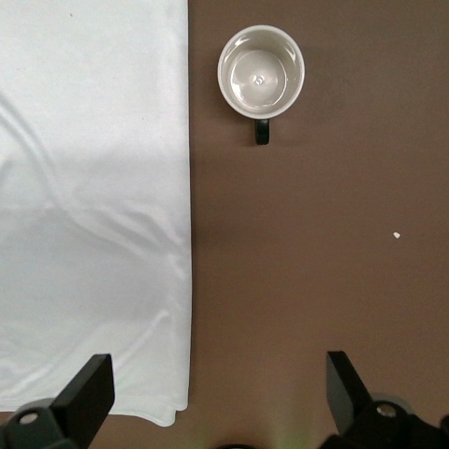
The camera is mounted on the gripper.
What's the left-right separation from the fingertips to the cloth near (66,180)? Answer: left by 9.4 inches
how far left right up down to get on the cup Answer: right by 1.4 inches, then up by 9.1 inches
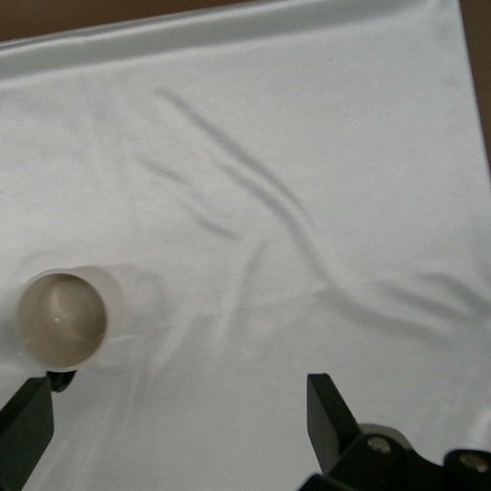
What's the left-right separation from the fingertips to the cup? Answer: left by 5.4 inches
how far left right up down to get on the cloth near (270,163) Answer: right by 3.2 inches, then up by 3.5 inches
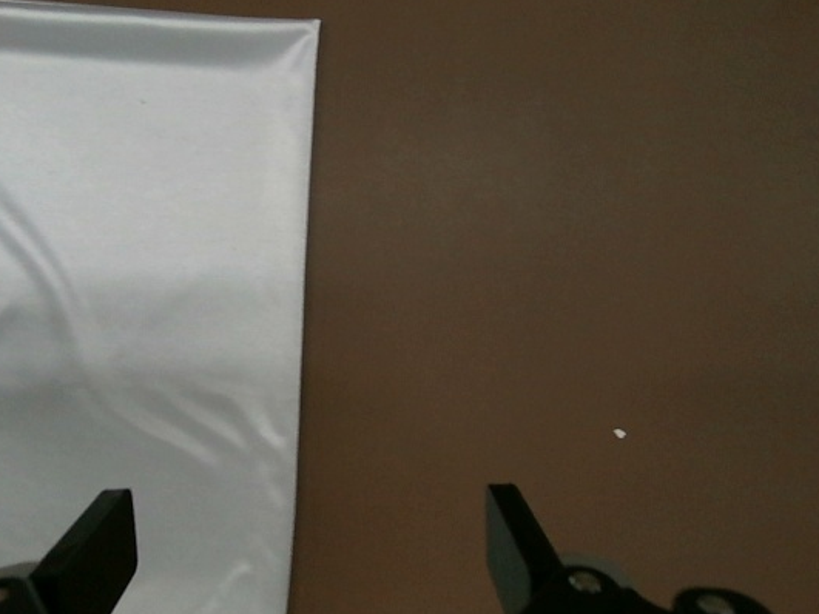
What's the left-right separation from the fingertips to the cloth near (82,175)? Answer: left by 8.7 inches
